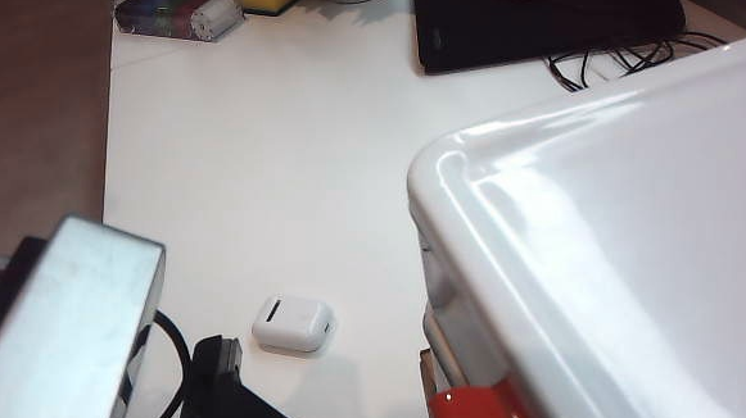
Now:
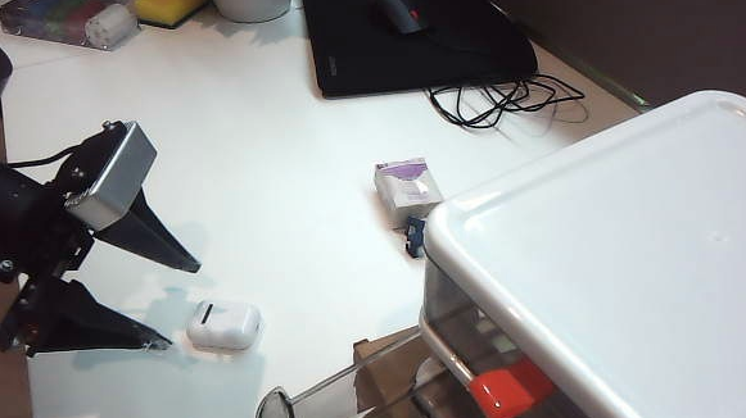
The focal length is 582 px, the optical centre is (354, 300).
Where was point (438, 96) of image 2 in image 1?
[559, 64]
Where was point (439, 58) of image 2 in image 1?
[562, 21]
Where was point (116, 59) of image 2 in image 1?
[219, 50]
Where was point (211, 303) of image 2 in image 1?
[279, 298]
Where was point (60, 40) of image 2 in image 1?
[169, 35]
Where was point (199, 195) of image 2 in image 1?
[283, 183]
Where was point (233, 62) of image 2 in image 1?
[332, 44]
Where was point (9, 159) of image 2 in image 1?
[109, 152]
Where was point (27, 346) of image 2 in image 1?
hidden
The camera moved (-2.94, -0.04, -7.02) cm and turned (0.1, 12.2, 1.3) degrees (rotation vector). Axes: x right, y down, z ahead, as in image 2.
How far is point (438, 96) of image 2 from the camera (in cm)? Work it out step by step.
Match in image 1: (559, 64)
Lens distortion: small
With the camera's turn undone = (559, 64) rotated by (-0.1, -12.2, -1.3) degrees = (422, 74)
Parallax in y = 74 - 96 = -22 px
Pixels from centre = 74 - 300 = -226 px
Depth = (focal length × move down - pixels from centre × move ahead) / parallax = (582 × (-0.04) - (-226) × (-7.02)) / (-22) = (-23.28 - 1586.52) / (-22) = -1609.8 / (-22) = 73.2 cm
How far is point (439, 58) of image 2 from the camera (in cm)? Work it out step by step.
Match in image 1: (562, 21)
Lens distortion: small
With the camera's turn undone = (562, 21) rotated by (-0.1, -12.2, -1.3) degrees = (424, 33)
Parallax in y = 33 - 58 = -25 px
Pixels from centre = 33 - 300 = -267 px
Depth = (focal length × move down - pixels from centre × move ahead) / parallax = (582 × (-0.04) - (-267) × (-7.02)) / (-25) = (-23.28 - 1874.34) / (-25) = -1897.62 / (-25) = 75.9 cm
